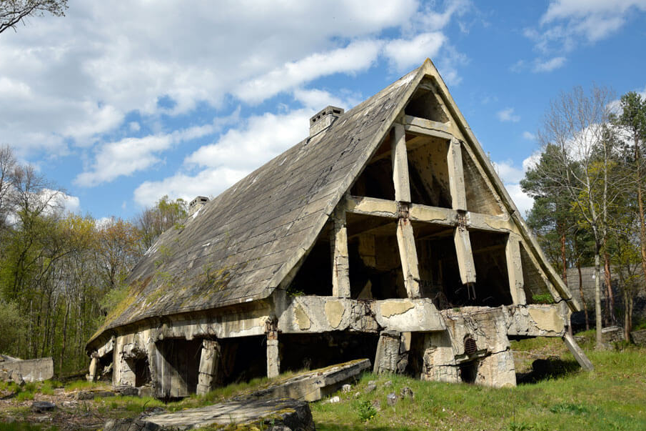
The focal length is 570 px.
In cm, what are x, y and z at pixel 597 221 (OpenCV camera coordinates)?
(1195, 25, 2582)

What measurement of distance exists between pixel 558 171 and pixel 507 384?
1555 cm

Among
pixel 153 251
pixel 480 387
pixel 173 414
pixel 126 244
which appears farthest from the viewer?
pixel 126 244

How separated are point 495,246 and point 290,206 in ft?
20.8

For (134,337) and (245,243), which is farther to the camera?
(134,337)

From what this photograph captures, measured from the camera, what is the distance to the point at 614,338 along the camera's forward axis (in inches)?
1161

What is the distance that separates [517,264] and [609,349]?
11.4m

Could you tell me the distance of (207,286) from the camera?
1297 centimetres

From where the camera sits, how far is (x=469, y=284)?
13.8 metres

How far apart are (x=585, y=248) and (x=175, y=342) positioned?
96.3 feet

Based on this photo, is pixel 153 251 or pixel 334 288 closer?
pixel 334 288

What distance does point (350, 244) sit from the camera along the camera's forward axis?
1650cm

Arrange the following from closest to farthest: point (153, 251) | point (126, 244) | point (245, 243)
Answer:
point (245, 243)
point (153, 251)
point (126, 244)

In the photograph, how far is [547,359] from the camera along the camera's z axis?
54.3 ft

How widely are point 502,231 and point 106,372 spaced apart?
49.9 feet

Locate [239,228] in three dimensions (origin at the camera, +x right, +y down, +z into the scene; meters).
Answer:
(-2.27, 0.34, 15.42)

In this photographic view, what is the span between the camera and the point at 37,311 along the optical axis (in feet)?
113

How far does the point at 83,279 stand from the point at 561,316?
33.6 meters

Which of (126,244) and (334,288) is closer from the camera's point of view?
(334,288)

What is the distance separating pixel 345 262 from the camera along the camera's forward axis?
38.7 ft

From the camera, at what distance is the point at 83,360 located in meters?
36.4

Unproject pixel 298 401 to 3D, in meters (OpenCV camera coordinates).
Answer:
(-0.28, 1.99, 6.24)

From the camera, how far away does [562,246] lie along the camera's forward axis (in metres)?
36.3
